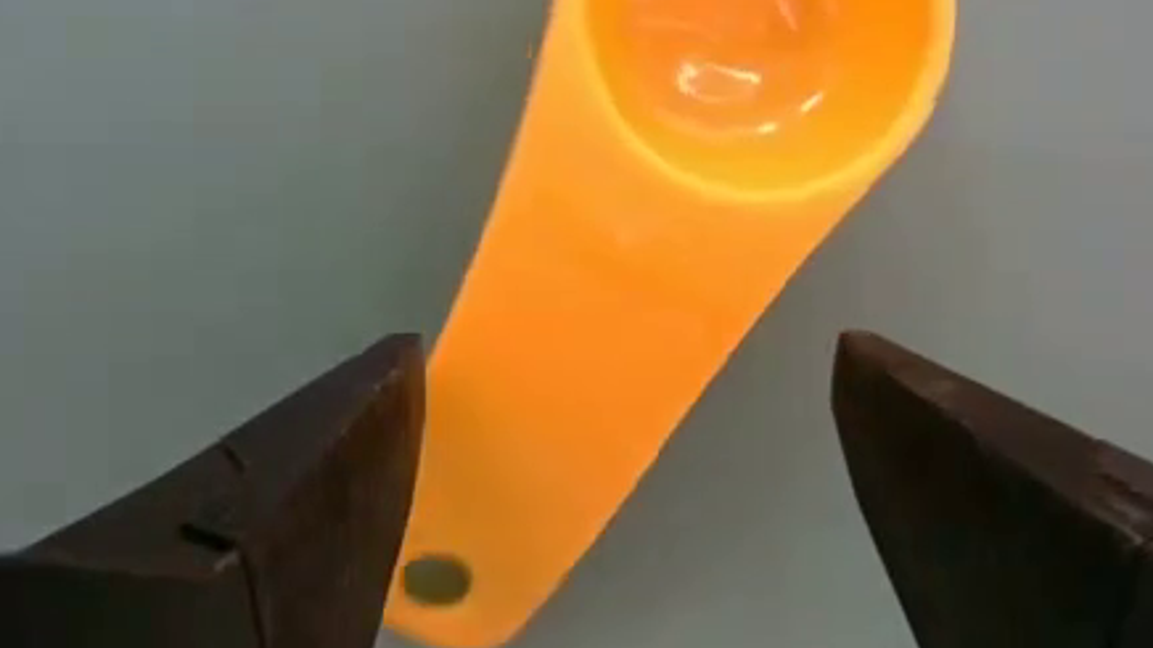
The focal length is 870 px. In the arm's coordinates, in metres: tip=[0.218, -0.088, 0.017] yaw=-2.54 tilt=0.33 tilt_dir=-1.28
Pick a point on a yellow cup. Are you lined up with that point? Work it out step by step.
Yellow cup: at (694, 160)
Where the gripper would land: (646, 382)
Error right in the image ≈ 0.003 m
Error up in the image ≈ 0.028 m
Image right, in the arm's axes = (cos(yaw), sin(yaw)) = (cos(-2.54), sin(-2.54)) = (-0.824, -0.566)
Image up, in the arm's axes = (-sin(yaw), cos(yaw)) = (0.566, -0.824)
Move = error right * image right + error up * image up = 0.003 * (-0.824, -0.566) + 0.028 * (0.566, -0.824) = (0.013, -0.025) m
Goal = tip + move = (0.218, -0.088) + (0.013, -0.025) = (0.231, -0.113) m
Distance to move = sqrt(0.013^2 + (-0.025)^2) = 0.028 m
Lined up (within 0.02 m)? 0.028 >= 0.02, so no
